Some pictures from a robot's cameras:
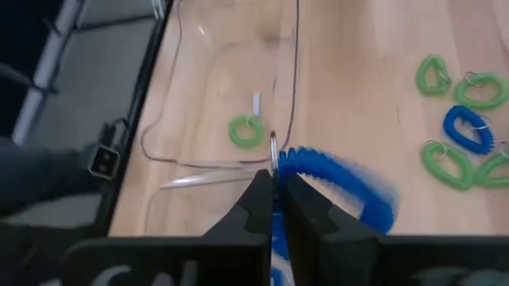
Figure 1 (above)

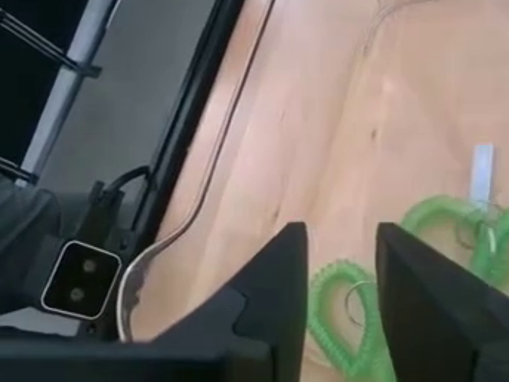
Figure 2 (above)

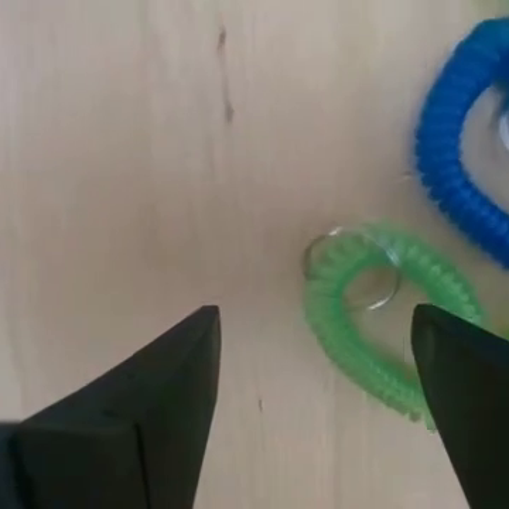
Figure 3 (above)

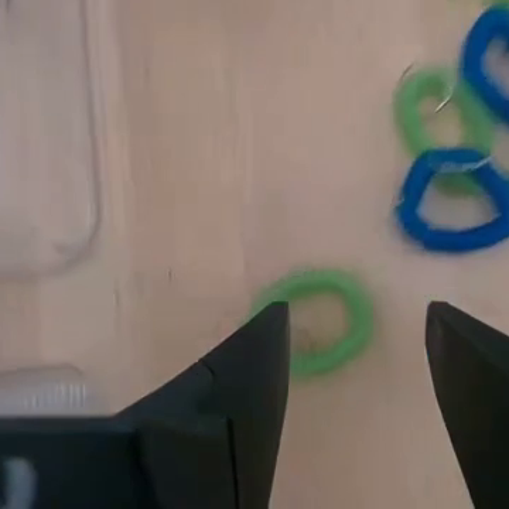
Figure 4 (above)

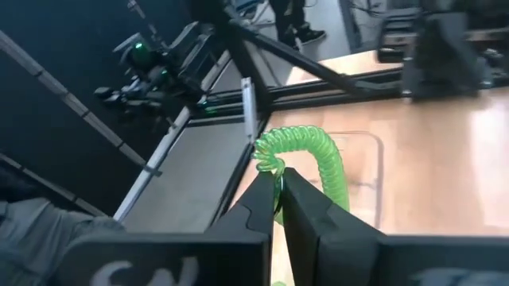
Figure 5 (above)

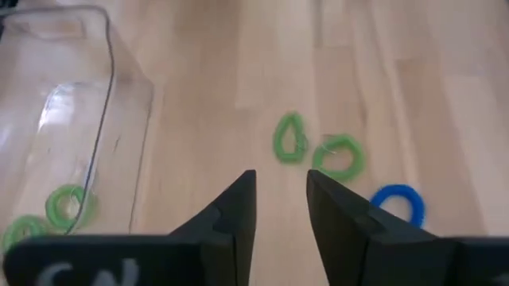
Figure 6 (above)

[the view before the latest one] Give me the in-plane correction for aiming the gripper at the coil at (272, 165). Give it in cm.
0.2 centimeters to the left, 0.8 centimeters up

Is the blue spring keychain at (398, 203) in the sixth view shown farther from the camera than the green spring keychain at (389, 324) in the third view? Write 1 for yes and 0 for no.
1

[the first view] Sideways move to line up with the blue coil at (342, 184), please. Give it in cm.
2.4 centimeters to the right

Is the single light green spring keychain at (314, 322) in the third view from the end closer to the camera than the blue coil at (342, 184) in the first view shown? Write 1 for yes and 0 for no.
0

